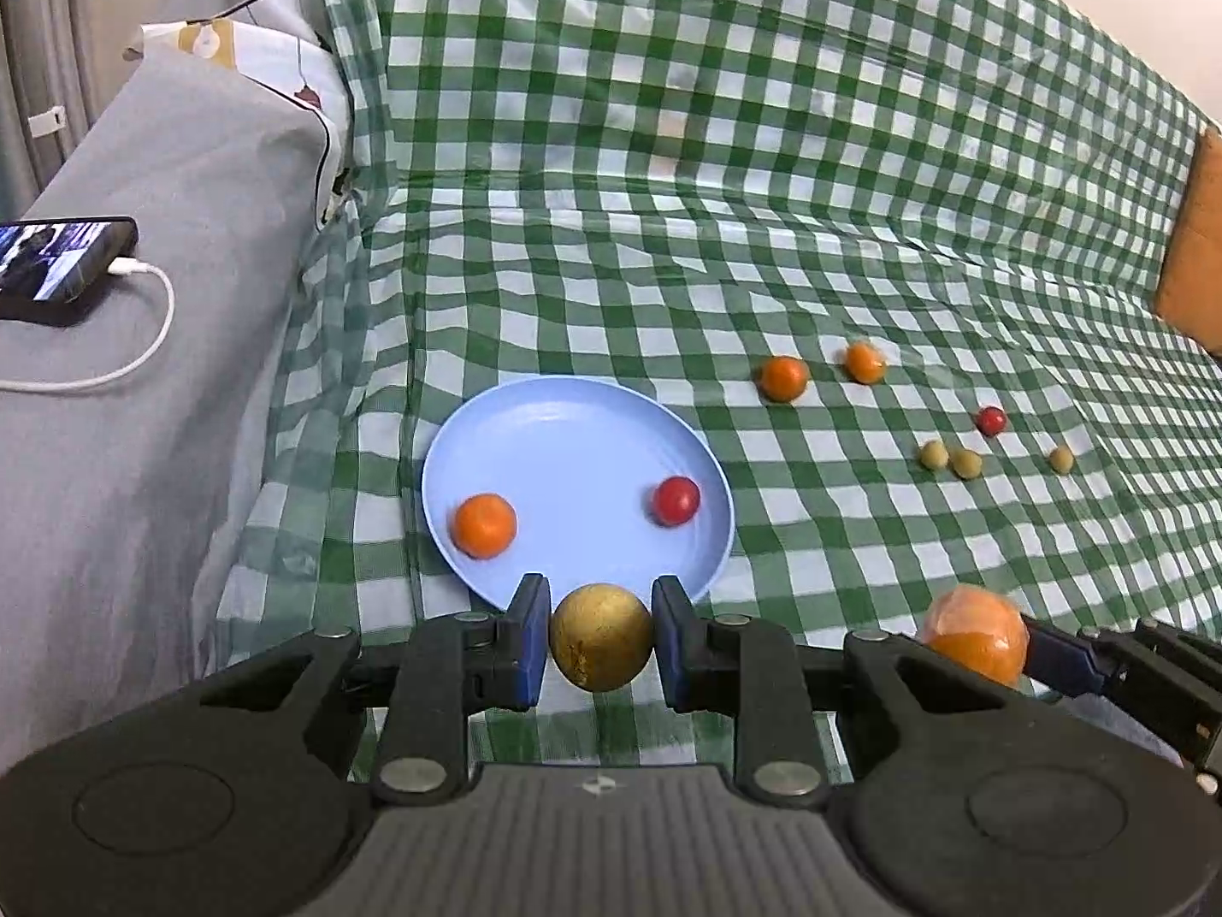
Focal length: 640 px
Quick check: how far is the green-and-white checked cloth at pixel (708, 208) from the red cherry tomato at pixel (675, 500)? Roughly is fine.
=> Around 414 mm.
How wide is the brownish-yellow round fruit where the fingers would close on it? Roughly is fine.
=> Around 23 mm.
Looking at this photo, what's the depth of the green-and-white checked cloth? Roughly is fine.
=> Around 680 mm.
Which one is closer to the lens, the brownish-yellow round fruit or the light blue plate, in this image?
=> The brownish-yellow round fruit.
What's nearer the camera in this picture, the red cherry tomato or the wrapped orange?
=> The wrapped orange.
